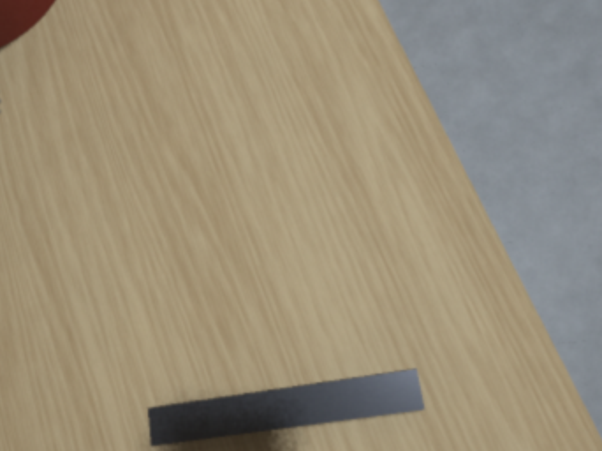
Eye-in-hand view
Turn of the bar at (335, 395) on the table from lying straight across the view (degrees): 9
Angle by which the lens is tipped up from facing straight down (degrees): 16
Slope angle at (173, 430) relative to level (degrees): 0
